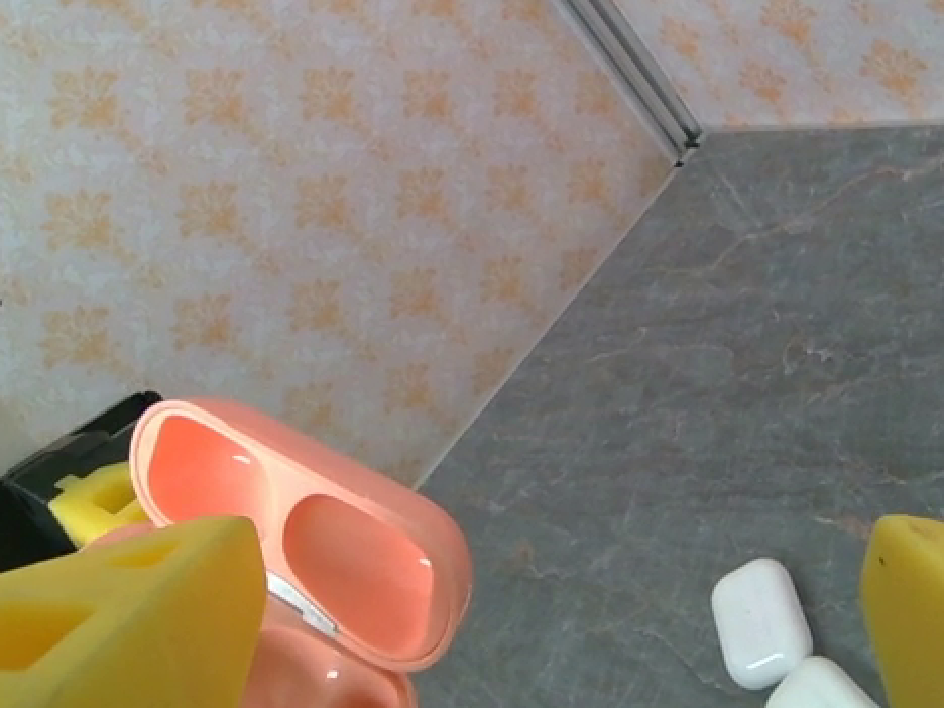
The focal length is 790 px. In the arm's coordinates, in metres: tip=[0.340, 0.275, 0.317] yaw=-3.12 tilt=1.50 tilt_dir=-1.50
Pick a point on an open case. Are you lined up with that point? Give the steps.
Open case: pixel (313, 545)
Where the gripper would land if it went straight down: below the picture
Gap right in the picture: about -0.039 m
Gap up in the picture: about 0.015 m
Picture right, in the arm's axes = (cos(yaw), sin(yaw)) = (cos(-3.12), sin(-3.12)) = (-1.000, -0.022)
Picture up, in the arm's axes = (-sin(yaw), cos(yaw)) = (0.022, -1.000)
Move = gap right * picture right + gap up * picture up = -0.039 * (-1.000, -0.022) + 0.015 * (0.022, -1.000) = (0.039, -0.014) m
Target = tip + move = (0.340, 0.275) + (0.039, -0.014) = (0.379, 0.261) m
Length of the move = sqrt(0.039^2 + (-0.014)^2) = 0.041 m
Lined up (within 0.02 m)? 0.041 >= 0.02, so no
